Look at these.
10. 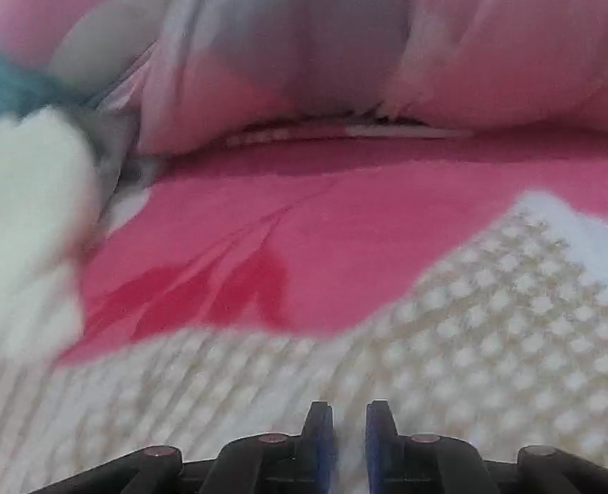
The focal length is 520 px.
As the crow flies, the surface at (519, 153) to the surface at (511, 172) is 23 millimeters.
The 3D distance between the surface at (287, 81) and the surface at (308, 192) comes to 103 millimeters.
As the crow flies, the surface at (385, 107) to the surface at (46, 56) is 299 millimeters.
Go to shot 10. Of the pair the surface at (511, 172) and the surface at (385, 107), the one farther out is the surface at (385, 107).
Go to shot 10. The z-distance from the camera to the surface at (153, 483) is 73 millimeters.
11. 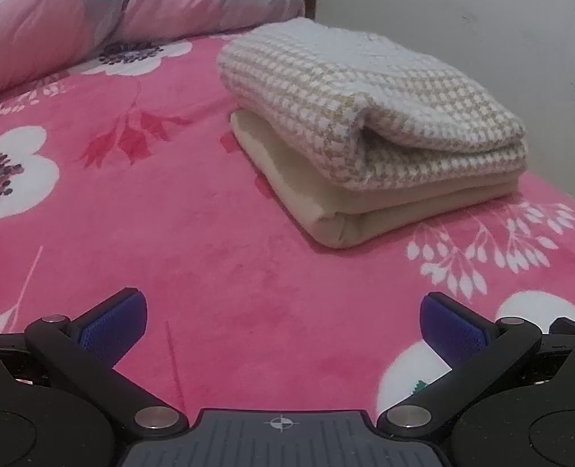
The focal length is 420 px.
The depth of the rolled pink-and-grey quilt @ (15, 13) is 460 millimeters.
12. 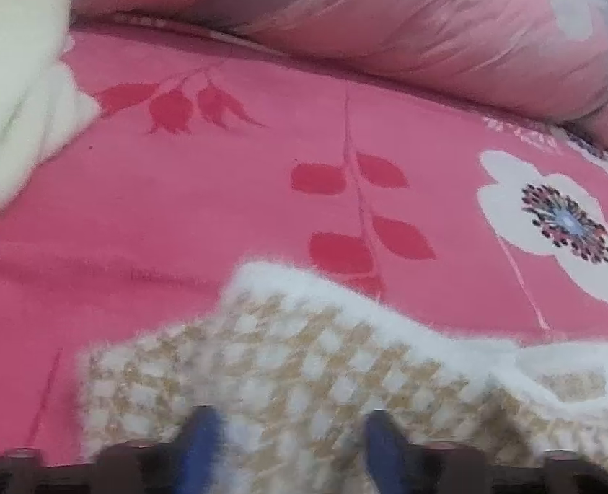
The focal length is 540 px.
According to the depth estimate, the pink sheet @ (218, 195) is 332 millimeters from the camera.
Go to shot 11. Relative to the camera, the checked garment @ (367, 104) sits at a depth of 264 millimeters.
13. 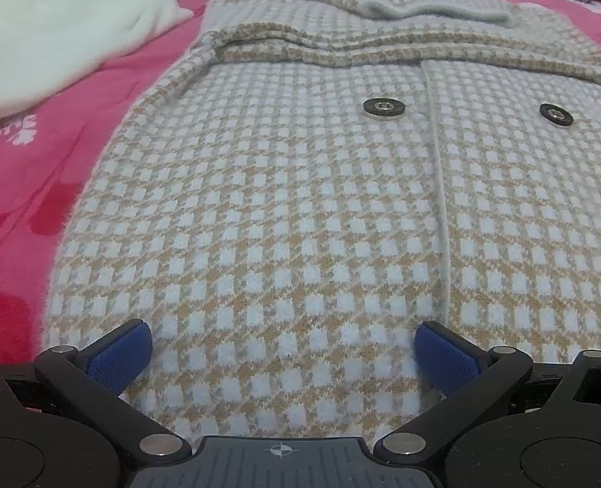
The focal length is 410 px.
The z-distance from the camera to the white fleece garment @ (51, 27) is 345 millimeters.
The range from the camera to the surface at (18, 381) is 76 millimeters.
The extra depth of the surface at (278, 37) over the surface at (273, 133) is 84 millimeters.
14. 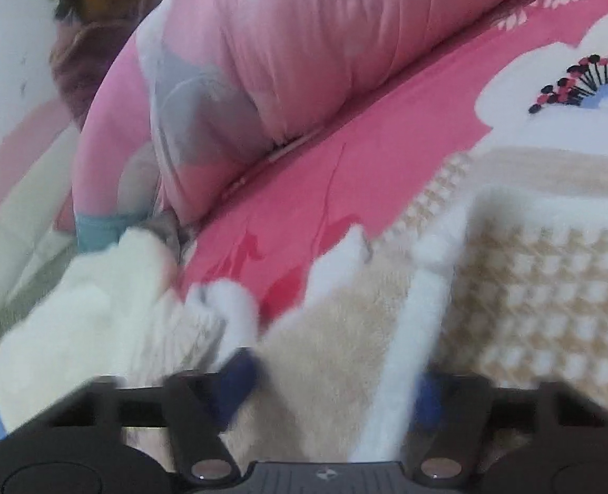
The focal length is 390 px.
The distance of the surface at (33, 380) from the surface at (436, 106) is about 592 millimeters.
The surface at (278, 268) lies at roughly 356 millimeters from the camera.
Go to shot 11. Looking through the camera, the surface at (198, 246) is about 340 millimeters away.
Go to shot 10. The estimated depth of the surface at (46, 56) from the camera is 406 millimeters.
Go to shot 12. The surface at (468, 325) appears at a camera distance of 326 millimeters.
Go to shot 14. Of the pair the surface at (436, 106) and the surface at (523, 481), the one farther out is the surface at (436, 106).
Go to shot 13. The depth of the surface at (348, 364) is 138 millimeters.
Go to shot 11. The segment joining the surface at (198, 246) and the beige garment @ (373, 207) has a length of 143 millimeters.
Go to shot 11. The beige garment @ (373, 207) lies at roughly 329 millimeters from the camera.
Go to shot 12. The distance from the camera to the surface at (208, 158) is 361 millimeters.
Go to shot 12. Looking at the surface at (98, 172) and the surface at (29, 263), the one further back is the surface at (98, 172).
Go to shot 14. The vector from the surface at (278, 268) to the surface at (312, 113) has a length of 197 millimeters.
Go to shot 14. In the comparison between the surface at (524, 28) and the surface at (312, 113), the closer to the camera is the surface at (524, 28).
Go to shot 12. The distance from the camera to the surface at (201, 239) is 289 millimeters.
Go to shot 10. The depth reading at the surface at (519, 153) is 274 millimeters.
